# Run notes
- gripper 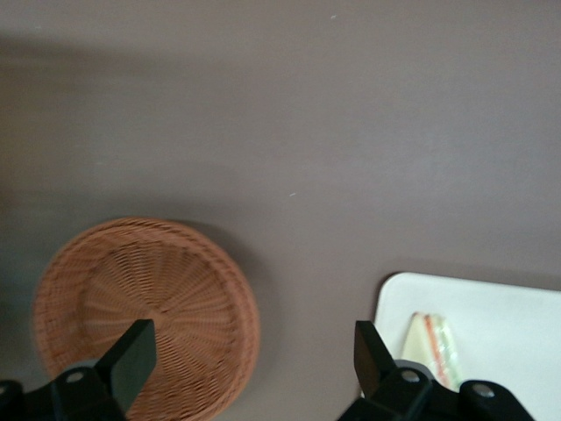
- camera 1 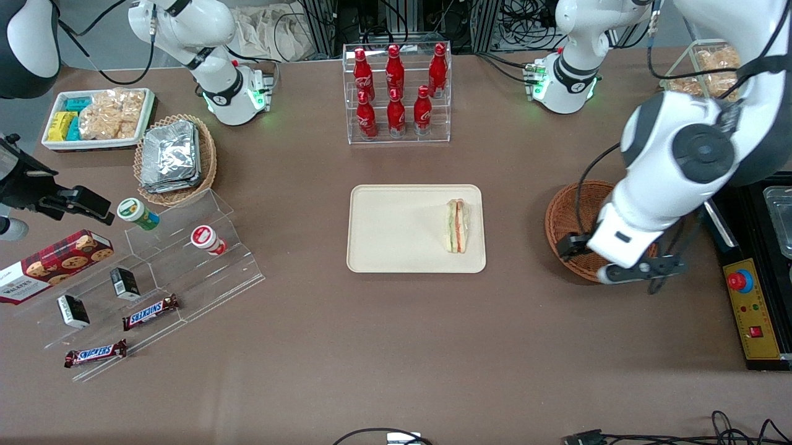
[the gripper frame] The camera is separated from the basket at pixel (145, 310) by 0.47 m.
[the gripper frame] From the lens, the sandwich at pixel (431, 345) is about 0.48 m away.
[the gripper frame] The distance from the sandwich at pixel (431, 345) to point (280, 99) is 0.40 m.
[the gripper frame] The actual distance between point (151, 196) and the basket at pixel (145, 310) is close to 0.16 m.
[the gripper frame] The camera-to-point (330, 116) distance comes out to 0.45 m.
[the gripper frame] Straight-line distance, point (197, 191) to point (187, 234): 0.08 m.
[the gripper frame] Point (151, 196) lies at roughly 0.47 m from the camera.
